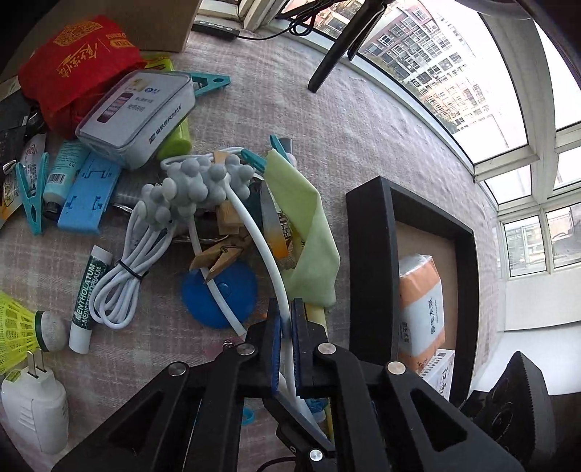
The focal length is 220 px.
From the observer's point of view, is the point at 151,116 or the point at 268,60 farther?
the point at 268,60

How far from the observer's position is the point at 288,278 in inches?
5.09

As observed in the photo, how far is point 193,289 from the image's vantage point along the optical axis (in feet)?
0.406

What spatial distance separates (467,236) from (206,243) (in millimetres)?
441

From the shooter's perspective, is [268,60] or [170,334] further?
[268,60]

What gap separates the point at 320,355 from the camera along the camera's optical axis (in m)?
0.076

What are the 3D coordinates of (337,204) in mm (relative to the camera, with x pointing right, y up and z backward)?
(48, 40, -209)

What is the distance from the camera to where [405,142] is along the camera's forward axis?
324mm

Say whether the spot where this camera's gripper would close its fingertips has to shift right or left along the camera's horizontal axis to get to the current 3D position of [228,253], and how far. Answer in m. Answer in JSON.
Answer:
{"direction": "left", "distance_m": 0.033}

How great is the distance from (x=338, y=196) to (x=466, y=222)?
0.462 metres

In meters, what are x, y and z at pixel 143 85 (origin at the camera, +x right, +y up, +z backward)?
(-0.095, 0.107, -0.095)

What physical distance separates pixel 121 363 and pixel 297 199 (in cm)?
15.8

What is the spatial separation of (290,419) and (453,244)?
1.382 feet

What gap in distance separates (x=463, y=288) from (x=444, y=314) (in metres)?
0.087

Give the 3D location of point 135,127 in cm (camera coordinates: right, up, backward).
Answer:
(-8.2, 6.4, -8.8)

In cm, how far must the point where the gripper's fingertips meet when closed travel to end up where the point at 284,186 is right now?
7.1

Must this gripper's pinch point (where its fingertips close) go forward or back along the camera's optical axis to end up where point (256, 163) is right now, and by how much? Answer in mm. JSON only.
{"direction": "forward", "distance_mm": 20}

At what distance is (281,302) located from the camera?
10.5 centimetres

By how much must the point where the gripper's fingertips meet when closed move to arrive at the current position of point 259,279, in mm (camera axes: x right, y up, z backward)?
(-19, 11, -27)

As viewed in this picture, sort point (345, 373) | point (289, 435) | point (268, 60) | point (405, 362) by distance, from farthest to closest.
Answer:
1. point (268, 60)
2. point (405, 362)
3. point (289, 435)
4. point (345, 373)

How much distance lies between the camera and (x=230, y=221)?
117 mm

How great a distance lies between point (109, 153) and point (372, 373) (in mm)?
171

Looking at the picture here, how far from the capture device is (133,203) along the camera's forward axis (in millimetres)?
118

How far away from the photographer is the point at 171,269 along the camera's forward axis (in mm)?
131

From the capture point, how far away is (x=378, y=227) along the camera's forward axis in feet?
0.578

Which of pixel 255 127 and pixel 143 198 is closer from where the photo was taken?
pixel 143 198

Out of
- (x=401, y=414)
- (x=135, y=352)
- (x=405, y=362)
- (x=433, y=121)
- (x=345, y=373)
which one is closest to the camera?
(x=401, y=414)
